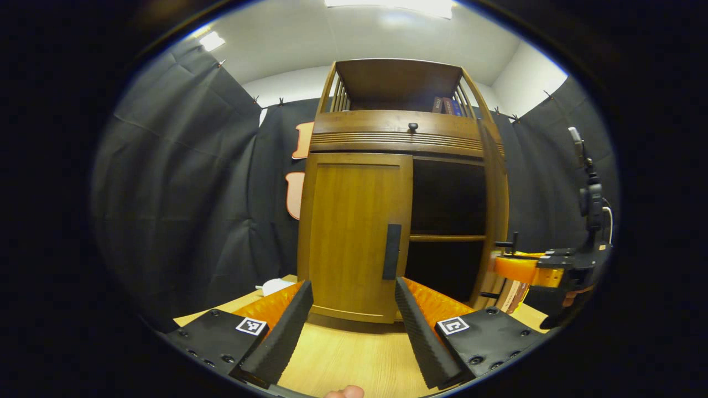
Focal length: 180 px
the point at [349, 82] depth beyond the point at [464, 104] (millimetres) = 178
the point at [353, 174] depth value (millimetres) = 443
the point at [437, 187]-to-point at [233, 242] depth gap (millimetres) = 281
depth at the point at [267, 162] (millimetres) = 1130
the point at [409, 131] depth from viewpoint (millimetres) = 432
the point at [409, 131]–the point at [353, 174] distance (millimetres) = 206
